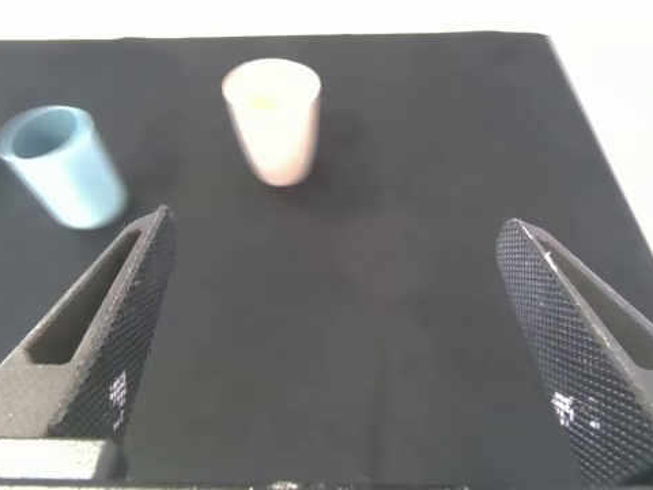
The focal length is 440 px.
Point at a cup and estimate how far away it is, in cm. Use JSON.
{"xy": [271, 87], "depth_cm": 42.4}
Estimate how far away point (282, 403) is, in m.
0.336
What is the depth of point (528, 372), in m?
0.339
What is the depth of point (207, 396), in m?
0.342
